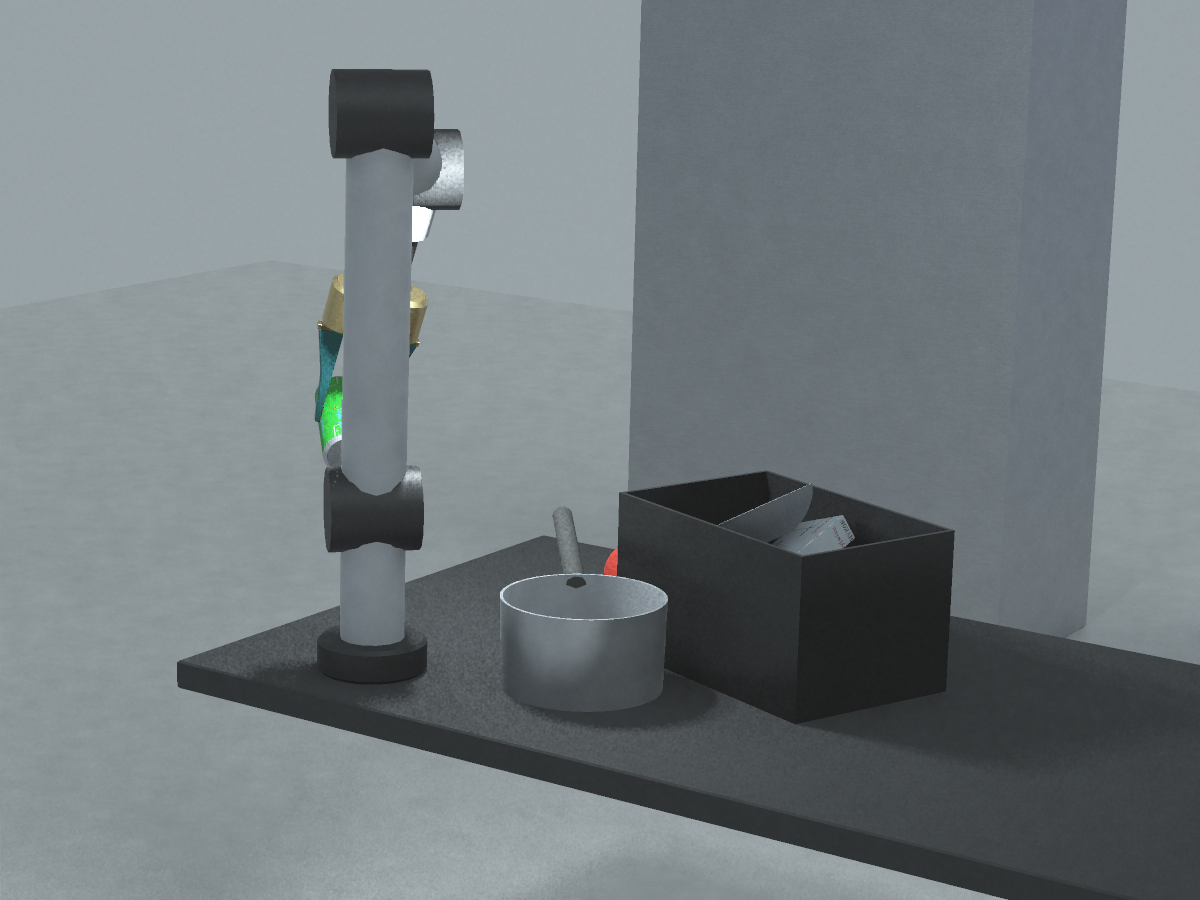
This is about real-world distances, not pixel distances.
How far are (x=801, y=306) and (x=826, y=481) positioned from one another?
0.32 metres

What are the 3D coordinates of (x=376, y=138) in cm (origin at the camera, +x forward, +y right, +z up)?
(266.6, -21.4, 29.8)

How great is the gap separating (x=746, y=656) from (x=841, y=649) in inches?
3.88

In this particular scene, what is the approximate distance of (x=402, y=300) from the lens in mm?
2742

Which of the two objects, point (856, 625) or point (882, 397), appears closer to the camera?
point (856, 625)

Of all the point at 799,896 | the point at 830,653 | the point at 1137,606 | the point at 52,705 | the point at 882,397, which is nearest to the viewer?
the point at 830,653

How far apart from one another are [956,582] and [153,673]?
55.93 inches

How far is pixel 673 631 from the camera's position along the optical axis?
2879 millimetres

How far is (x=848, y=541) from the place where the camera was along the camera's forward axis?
2.87m

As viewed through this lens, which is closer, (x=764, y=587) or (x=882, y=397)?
(x=764, y=587)

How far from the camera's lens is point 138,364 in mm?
7463

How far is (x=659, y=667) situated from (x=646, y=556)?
150 mm

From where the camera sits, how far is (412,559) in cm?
560.7

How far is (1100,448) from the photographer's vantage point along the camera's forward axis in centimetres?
675.1

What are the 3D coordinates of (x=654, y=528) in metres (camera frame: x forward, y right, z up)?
(2.886, 0.056, -0.081)

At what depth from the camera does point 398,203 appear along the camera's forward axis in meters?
2.70

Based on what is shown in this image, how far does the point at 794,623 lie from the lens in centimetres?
271.5
